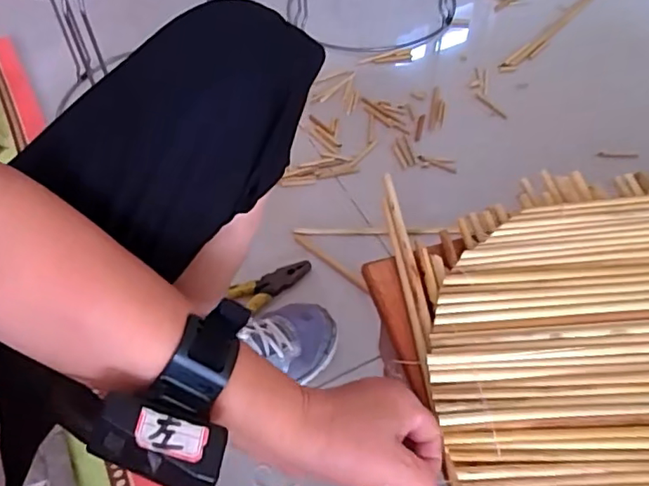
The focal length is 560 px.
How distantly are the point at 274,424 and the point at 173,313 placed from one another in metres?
0.089

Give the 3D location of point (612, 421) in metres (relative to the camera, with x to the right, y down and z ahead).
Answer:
(0.191, 0.117, 0.412)

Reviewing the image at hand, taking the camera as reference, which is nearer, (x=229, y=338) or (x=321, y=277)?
(x=229, y=338)

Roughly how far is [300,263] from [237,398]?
1.461ft

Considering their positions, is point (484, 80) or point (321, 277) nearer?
point (321, 277)

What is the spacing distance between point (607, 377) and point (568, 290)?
7.1 cm

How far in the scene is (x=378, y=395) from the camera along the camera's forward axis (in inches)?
15.04

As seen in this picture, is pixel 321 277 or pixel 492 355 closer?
pixel 492 355

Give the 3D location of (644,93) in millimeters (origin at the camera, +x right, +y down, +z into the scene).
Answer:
(543, -260, 978)

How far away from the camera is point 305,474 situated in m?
0.353

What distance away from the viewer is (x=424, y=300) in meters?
0.479

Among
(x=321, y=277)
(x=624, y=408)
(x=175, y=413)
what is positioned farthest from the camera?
(x=321, y=277)

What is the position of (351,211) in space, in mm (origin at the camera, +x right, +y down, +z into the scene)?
(38, -50, 836)

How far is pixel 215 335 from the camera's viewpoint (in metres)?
0.337

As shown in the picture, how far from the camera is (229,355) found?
0.337 meters

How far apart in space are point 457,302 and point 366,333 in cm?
27.9

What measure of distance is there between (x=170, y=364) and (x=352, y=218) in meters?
0.534

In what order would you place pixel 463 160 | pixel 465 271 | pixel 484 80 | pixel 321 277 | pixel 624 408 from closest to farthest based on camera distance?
pixel 624 408, pixel 465 271, pixel 321 277, pixel 463 160, pixel 484 80

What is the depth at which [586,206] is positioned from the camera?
517 mm

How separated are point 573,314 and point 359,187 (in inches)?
17.77

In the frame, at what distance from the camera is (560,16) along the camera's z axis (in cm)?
112.2

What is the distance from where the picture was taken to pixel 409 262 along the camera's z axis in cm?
50.3

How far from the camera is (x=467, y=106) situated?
0.975 m
